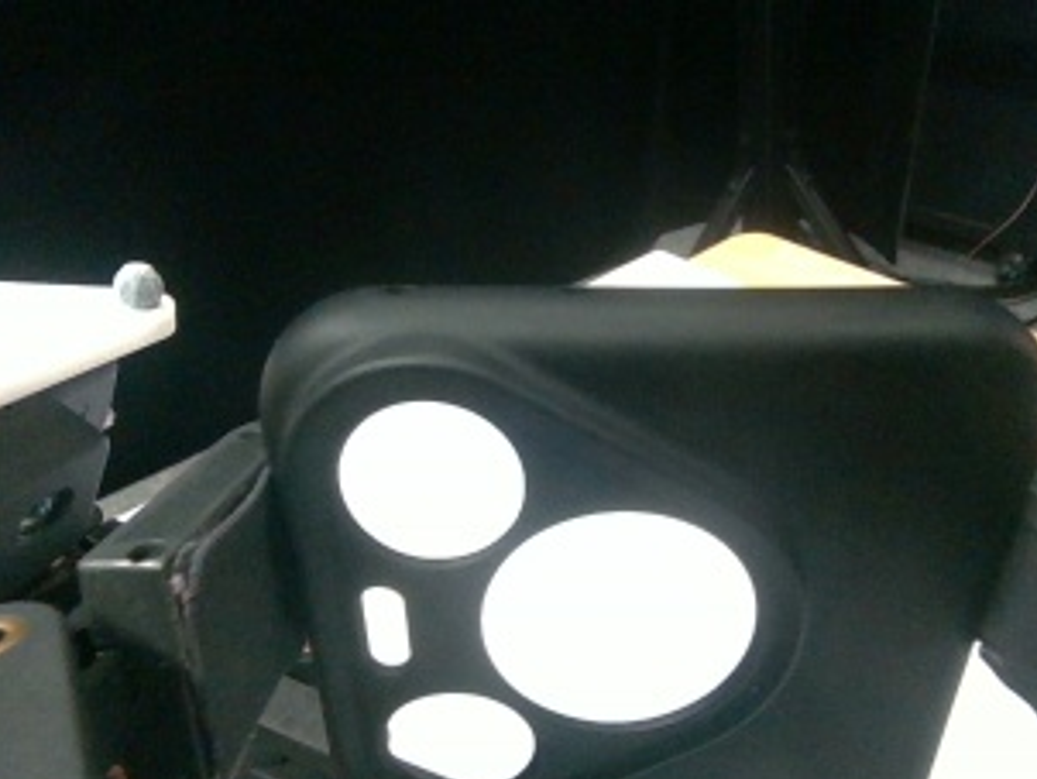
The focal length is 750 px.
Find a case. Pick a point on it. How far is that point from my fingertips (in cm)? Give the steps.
Where the fingertips would meet: at (613, 453), depth ≈ 11.2 cm
Case: at (654, 516), depth ≈ 7.4 cm
Forward = object depth - fingertip depth = 7.4 - 11.2 = -3.8 cm
Right of the fingertips ≈ 0.1 cm
Down from the fingertips ≈ 0.4 cm
Distance = √(forward² + right² + down²) = √((-3.8)² + 0.1² + 0.4²) = 3.8 cm
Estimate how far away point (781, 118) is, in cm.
139.5
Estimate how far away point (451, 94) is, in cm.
115.1
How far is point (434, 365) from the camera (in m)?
0.07
